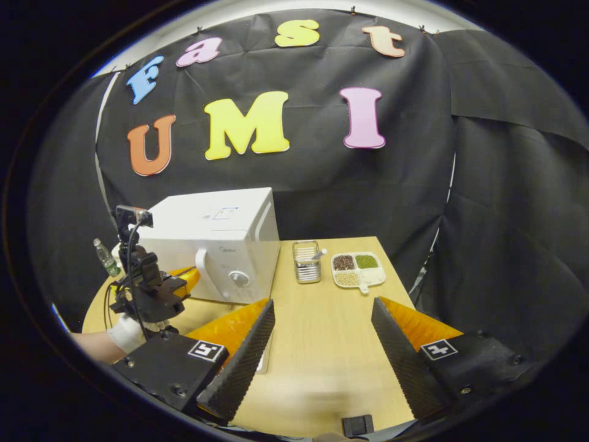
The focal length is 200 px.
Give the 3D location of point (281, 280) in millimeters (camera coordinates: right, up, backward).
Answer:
(-44, -211, -588)

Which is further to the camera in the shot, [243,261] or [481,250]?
[481,250]

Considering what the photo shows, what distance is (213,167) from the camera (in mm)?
769

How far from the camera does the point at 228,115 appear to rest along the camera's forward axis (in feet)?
2.218

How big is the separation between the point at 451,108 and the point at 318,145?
0.685 metres

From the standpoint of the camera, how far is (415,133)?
64.1 centimetres

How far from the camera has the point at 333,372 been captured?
0.287m

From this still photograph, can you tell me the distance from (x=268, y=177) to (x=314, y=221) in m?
0.295

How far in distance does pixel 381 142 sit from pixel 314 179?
33.0 centimetres

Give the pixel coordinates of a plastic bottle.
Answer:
[105,258]

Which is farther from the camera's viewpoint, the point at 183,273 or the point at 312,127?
the point at 312,127

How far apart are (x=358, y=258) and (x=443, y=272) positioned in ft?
1.983

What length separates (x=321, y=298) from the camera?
510mm

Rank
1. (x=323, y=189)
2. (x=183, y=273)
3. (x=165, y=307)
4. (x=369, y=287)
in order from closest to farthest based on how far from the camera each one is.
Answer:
1. (x=165, y=307)
2. (x=183, y=273)
3. (x=369, y=287)
4. (x=323, y=189)

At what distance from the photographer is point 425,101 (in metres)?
0.558

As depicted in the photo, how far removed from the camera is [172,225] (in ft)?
1.404

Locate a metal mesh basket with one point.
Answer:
(307, 261)

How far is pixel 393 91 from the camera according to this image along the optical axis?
55.8cm

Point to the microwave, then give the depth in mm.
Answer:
(215, 240), 377 mm

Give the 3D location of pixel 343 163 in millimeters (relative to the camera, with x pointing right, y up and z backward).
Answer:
(192, 261, -736)
